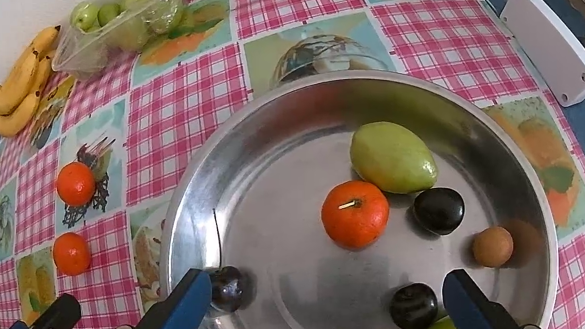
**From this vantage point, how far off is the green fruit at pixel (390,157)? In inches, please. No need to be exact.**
Somewhere near 6 inches.

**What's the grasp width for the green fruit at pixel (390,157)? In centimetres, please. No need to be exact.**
I'd say 5 centimetres.

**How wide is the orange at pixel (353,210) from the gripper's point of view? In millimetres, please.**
About 37 millimetres across.

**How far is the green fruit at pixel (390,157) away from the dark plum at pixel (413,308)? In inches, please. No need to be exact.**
That's roughly 3 inches.

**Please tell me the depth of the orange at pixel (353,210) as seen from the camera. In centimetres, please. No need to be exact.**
Maybe 15 centimetres.

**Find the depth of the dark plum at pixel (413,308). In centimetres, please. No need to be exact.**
It's 14 centimetres away.

